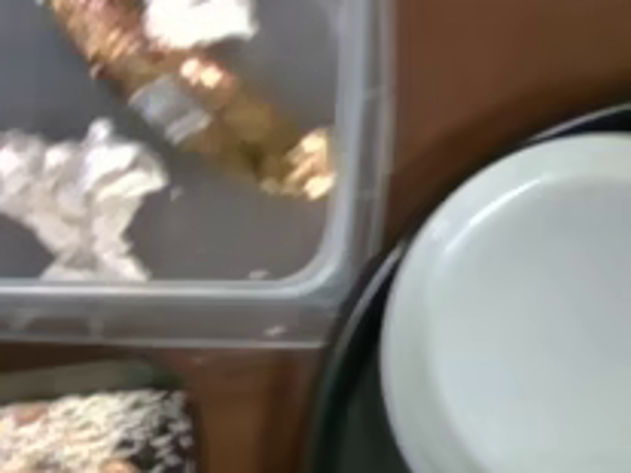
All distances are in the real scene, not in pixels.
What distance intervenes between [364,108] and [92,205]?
0.392ft

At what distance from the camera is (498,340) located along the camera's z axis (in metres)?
0.42

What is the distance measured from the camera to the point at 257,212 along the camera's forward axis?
45.4cm

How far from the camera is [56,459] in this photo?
44.2 centimetres

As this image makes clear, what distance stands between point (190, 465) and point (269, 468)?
0.106 feet

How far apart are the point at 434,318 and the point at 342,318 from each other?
0.04 meters

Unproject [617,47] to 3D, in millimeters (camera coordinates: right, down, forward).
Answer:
(139, -88, 446)

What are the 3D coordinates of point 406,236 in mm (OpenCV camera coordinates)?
(39, 0, 419)

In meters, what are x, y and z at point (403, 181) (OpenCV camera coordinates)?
(0.041, -0.024, 0.451)

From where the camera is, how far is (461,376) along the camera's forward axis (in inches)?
16.51

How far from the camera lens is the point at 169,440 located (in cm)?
43.7

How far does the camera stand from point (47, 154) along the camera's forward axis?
1.478 ft

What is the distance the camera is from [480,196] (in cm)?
42.2

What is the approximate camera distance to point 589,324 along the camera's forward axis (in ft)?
1.36

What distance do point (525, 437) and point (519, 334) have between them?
1.76 inches

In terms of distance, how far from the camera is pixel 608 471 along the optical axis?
0.40 metres
